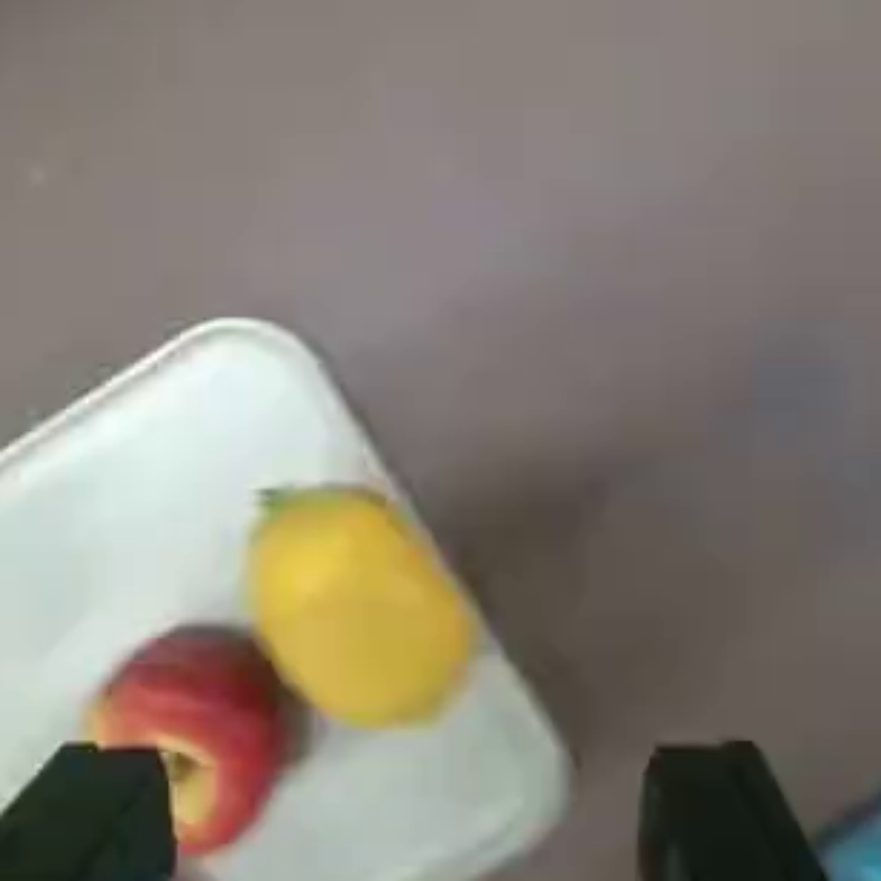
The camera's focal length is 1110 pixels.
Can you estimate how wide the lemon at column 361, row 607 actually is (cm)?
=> about 6.8 centimetres
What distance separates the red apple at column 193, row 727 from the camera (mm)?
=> about 348 millimetres
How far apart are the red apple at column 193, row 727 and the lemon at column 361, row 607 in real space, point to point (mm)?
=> about 66 millimetres
